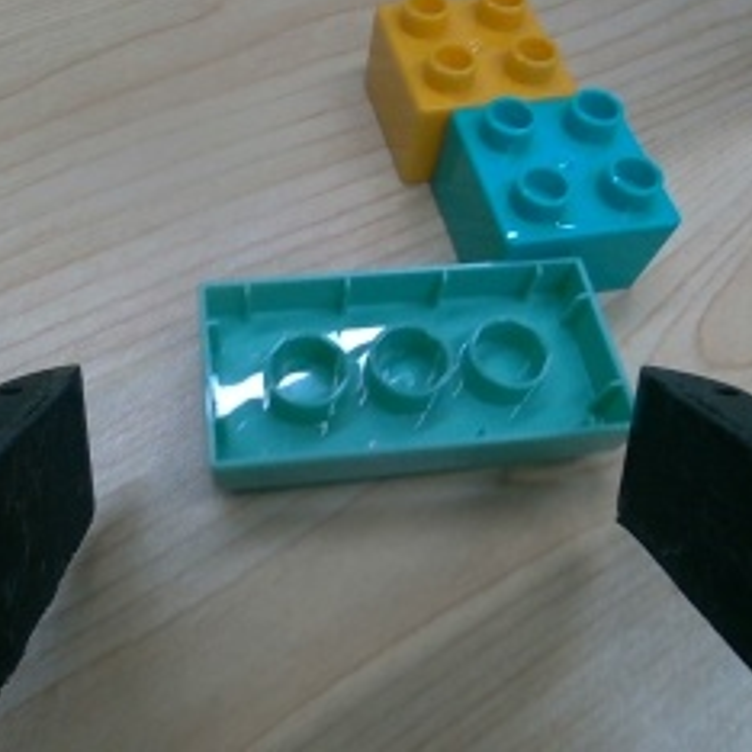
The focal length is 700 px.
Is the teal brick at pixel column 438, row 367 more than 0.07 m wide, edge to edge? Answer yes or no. no
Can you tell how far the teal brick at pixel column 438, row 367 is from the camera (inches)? 4.4 in
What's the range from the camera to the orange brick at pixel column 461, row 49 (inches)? 5.1 in
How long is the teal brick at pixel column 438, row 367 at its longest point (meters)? 0.063 m
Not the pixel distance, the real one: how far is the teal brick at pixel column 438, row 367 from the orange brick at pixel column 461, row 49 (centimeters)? 6.3 cm
